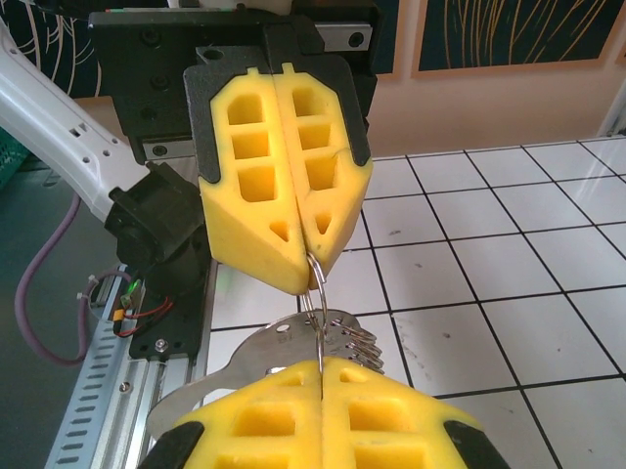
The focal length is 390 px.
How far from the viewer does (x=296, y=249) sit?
0.336ft

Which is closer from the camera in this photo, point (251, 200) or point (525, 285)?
point (251, 200)

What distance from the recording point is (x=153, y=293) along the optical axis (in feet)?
1.426

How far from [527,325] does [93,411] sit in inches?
17.45

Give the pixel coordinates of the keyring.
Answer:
(315, 294)

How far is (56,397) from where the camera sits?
1.229 ft

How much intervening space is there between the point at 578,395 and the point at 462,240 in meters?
0.211

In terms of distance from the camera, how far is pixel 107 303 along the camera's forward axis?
45.6 centimetres

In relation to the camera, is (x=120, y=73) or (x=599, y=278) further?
(x=599, y=278)

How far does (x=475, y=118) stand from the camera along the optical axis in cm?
69.0

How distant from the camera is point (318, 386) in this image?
76 millimetres

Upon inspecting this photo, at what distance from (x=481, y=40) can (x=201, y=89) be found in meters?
0.639

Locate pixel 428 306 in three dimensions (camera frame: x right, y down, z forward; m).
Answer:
(0.130, 0.076, 0.430)

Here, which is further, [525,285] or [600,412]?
[525,285]

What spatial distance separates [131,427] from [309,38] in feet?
1.197

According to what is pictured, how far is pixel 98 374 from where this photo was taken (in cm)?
38.9

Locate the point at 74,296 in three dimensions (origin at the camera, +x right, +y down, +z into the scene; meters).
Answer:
(-0.289, 0.071, 0.466)

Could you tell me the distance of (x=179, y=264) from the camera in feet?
1.311
